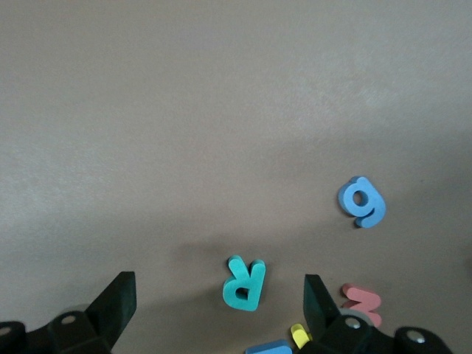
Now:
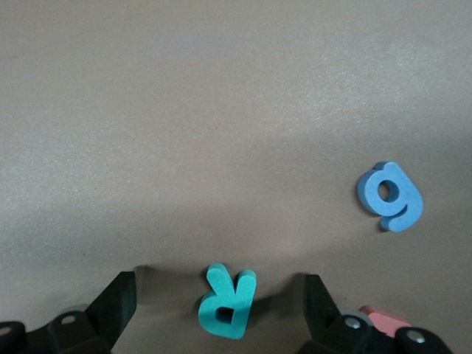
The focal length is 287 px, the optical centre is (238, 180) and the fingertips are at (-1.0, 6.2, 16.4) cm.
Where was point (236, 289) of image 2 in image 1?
[251, 274]
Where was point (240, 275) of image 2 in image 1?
[252, 263]
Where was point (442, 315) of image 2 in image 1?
[402, 288]
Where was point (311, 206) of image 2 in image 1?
[304, 210]
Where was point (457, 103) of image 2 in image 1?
[409, 132]
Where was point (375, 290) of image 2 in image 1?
[353, 271]
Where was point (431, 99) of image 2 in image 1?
[390, 129]
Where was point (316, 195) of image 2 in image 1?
[307, 202]
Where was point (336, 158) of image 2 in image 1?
[322, 174]
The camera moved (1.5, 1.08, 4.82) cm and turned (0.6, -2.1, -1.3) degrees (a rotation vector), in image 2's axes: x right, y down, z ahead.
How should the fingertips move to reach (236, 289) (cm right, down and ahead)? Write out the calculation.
In image 1: (251, 274)
Lens distortion: small
Corrected for the turn = (251, 274) rotated by (-0.6, 2.1, 1.3) degrees = (259, 278)
Shift in x = 259 − 236 = 23 px
Pixels from centre = 259 − 238 = 21 px
Depth = (focal length × move right − pixels from centre × move ahead) / shift = (287 × 1.5 − 21 × 4.82) / 23 = (430.5 − 101.22) / 23 = 329.28 / 23 = 14.3 cm
Right of the camera = (x − centre x) × depth / focal length = (236 − 238) × 14.3 / 287 = -0.1 cm
Down from the camera = (y − centre y) × depth / focal length = (289 − 180) × 14.3 / 287 = 5.4 cm
Offset = (right, down, depth) − fingertips = (-0.1, 5.4, 14.3) − (-1.0, 6.2, 16.4) = (0.9, -0.8, -2.1) cm
Is that point where the fingertips would close? yes
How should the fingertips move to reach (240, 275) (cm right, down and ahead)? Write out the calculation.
In image 1: (252, 263)
Lens distortion: small
Corrected for the turn = (252, 263) rotated by (-0.6, 2.1, 1.3) degrees = (261, 267)
Shift in x = 261 − 240 = 21 px
Pixels from centre = 261 − 238 = 23 px
Depth = (focal length × move right − pixels from centre × move ahead) / shift = (287 × 1.5 − 23 × 4.82) / 21 = (430.5 − 110.86) / 21 = 319.64 / 21 = 15.2 cm
Right of the camera = (x − centre x) × depth / focal length = (240 − 238) × 15.2 / 287 = 0.1 cm
Down from the camera = (y − centre y) × depth / focal length = (275 − 180) × 15.2 / 287 = 5.0 cm
Offset = (right, down, depth) − fingertips = (0.1, 5.0, 15.2) − (-1.0, 6.2, 16.4) = (1.1, -1.2, -1.2) cm
Is that point where the fingertips would close? maybe
